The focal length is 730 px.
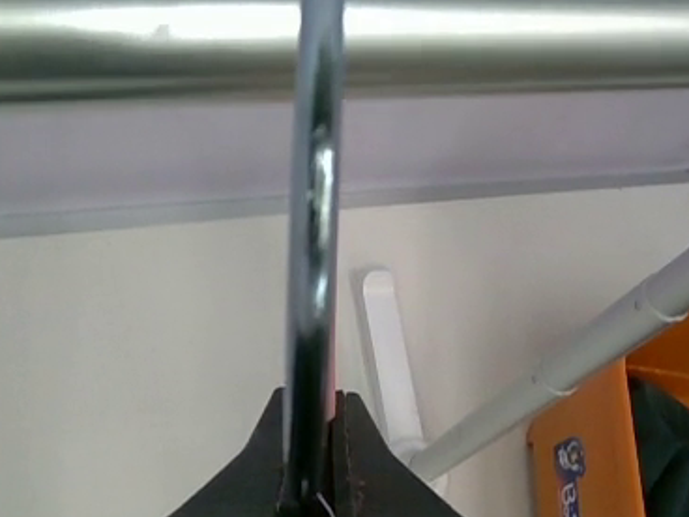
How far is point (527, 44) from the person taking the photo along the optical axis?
115mm

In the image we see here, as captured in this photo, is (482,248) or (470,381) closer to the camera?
(470,381)

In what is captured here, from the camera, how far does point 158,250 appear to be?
62.8 cm

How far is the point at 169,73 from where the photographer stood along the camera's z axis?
0.097 metres

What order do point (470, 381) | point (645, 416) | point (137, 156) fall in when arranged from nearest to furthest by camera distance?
point (645, 416) → point (137, 156) → point (470, 381)

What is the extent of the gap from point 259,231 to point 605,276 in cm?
36.3

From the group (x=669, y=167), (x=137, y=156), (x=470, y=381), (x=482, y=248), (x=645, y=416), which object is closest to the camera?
(x=645, y=416)

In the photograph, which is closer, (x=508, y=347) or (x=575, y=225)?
(x=508, y=347)

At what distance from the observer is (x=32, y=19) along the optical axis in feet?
0.294

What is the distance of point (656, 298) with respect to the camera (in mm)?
290

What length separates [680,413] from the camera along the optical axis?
0.626 m

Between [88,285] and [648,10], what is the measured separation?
540 millimetres

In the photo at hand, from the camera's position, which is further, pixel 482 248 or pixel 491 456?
pixel 482 248

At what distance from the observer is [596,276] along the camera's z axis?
756 millimetres

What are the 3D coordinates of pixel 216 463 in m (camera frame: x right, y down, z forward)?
(-0.099, 0.158, 0.549)

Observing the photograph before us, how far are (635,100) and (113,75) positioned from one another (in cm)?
71.2

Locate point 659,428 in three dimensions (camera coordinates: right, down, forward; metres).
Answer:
(0.229, 0.123, 0.523)

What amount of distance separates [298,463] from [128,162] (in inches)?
20.97

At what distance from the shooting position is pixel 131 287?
604 mm

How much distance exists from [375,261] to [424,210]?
8.6 centimetres

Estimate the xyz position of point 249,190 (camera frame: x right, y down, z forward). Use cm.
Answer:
(-8.7, -6.2, 67.8)

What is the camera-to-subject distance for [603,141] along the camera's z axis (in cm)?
77.6

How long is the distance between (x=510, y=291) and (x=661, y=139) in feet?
0.859
